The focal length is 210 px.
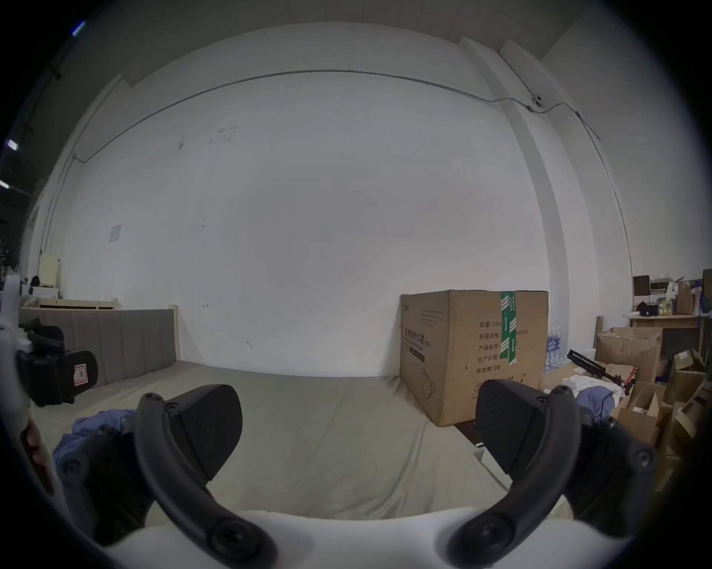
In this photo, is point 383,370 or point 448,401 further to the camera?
point 383,370

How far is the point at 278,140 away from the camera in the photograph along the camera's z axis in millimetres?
1276

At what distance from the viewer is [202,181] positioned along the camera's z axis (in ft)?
3.975

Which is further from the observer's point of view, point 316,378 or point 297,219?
point 297,219

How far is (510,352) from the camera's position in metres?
0.633

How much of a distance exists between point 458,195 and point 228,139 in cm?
187.3

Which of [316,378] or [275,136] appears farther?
[275,136]

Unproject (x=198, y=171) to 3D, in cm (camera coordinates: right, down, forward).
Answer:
(-125.5, -90.3, 121.2)

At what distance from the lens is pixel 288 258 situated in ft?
4.003

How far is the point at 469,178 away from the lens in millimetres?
1340

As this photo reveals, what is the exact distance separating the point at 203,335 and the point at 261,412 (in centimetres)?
81.8

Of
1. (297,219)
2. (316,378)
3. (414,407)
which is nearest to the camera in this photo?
(414,407)

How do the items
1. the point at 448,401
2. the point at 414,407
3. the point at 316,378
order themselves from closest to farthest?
the point at 448,401 < the point at 414,407 < the point at 316,378

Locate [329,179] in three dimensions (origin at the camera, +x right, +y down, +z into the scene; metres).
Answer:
(-0.174, -0.689, 1.268)

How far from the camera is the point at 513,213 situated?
4.453 feet

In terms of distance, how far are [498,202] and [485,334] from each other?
1286 millimetres

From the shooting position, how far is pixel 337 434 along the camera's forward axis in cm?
58.1

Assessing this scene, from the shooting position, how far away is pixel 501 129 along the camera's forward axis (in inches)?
57.64

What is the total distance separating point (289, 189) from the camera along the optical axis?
1250 mm

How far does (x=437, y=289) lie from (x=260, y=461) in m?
1.238

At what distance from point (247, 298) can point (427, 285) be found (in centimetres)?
111.0

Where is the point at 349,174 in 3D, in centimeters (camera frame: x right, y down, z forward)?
(-4.1, -73.1, 127.7)

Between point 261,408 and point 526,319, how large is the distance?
112.0 cm
